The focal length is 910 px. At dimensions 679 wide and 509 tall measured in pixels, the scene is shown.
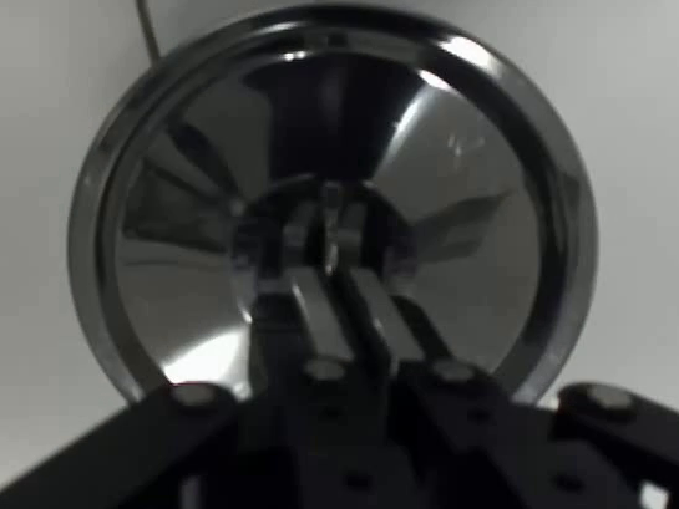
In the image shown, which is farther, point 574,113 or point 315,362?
point 574,113

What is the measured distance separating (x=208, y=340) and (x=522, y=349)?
2.41 inches

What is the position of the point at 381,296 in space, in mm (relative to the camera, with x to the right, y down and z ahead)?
(7, 7, 162)

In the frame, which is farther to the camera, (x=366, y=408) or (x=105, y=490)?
(x=366, y=408)

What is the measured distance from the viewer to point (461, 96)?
17.5 cm

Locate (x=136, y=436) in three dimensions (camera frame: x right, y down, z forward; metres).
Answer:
(-0.025, 0.022, 0.110)

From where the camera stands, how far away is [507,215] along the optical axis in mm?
182

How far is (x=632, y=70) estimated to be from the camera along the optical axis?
24.8 centimetres

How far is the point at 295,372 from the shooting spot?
13.2 centimetres

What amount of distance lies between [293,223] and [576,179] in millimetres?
53

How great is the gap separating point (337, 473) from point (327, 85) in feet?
0.296

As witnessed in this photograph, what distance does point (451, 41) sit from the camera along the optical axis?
6.79 inches

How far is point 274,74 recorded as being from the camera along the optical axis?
0.562 feet

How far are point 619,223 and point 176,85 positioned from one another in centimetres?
13.9

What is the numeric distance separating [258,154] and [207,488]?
0.252 feet

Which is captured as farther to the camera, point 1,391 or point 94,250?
point 1,391

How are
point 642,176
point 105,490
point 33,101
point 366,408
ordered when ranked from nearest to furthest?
1. point 105,490
2. point 366,408
3. point 33,101
4. point 642,176

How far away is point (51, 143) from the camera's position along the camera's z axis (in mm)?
240

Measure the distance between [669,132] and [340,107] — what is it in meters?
0.115

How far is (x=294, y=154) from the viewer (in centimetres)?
17.6

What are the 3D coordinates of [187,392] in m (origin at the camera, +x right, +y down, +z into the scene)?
(-0.020, 0.018, 0.119)

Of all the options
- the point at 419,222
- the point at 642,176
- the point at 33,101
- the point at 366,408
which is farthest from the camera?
the point at 642,176

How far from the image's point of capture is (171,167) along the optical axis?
6.91 inches
